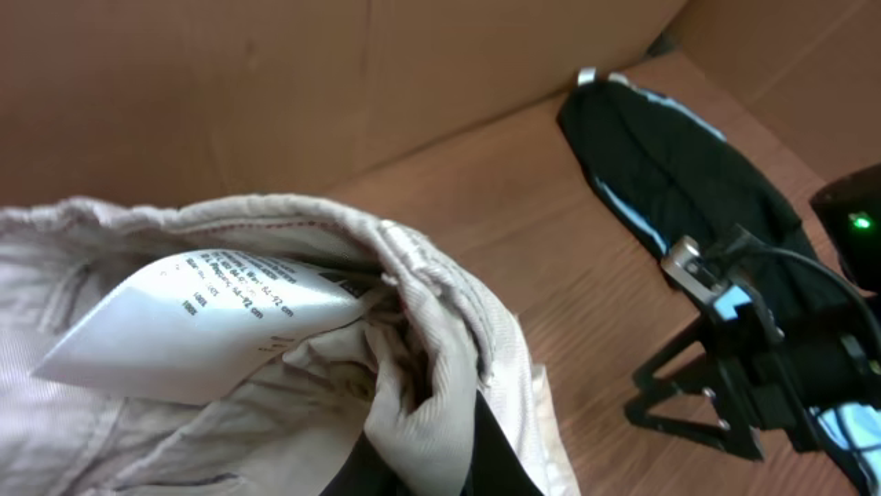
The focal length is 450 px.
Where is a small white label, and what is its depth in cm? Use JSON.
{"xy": [215, 309], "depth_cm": 12.5}
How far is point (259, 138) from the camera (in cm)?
40.8
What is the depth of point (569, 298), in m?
0.545
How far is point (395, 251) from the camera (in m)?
0.112
